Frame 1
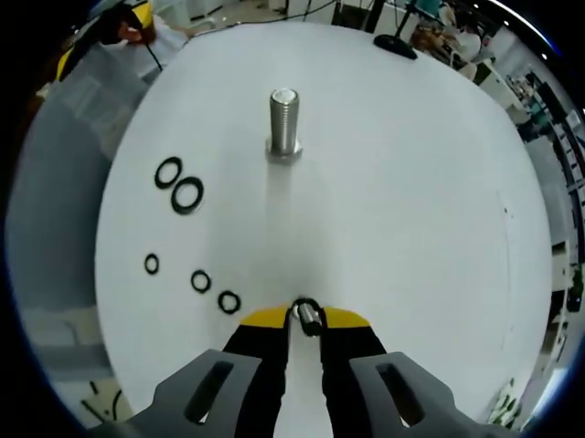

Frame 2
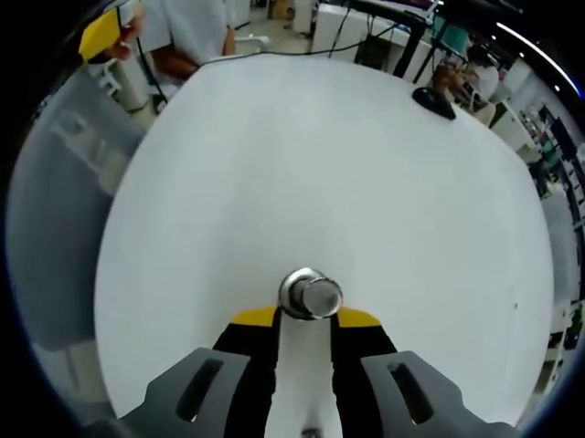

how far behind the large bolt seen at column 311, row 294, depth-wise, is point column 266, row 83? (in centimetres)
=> about 15.3 centimetres
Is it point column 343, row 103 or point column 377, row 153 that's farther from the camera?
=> point column 343, row 103
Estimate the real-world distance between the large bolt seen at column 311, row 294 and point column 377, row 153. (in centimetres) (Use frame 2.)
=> about 17.6 centimetres
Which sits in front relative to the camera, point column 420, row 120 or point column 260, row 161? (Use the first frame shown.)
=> point column 260, row 161
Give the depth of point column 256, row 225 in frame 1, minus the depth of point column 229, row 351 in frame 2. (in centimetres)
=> 8.5 centimetres
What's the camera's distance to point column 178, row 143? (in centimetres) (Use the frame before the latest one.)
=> about 15.9 centimetres
